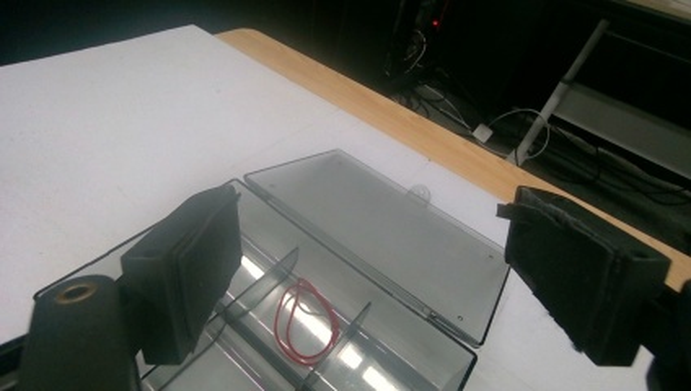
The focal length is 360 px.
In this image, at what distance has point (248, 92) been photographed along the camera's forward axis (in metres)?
0.40

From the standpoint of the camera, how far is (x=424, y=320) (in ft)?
0.63

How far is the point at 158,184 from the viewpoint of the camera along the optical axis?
28.3 cm

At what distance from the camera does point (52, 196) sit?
0.26 metres

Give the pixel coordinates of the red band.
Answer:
(305, 320)

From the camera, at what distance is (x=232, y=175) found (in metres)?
0.30

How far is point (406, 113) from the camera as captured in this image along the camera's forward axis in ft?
1.50

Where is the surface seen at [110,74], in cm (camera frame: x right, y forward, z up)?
(-25.7, 38.4, 13.2)

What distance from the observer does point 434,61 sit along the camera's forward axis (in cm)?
185.9

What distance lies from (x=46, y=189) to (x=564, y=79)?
1570 mm

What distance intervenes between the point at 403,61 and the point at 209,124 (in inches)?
64.18

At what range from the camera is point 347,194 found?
30.5 cm

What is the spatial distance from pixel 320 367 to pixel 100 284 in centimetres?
15.1

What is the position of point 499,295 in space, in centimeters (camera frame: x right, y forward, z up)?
(11.0, 25.1, -7.2)

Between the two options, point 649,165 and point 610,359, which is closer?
point 610,359

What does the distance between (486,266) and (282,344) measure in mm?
164

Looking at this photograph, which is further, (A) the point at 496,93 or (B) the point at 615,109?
(A) the point at 496,93

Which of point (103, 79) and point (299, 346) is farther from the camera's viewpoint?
point (103, 79)
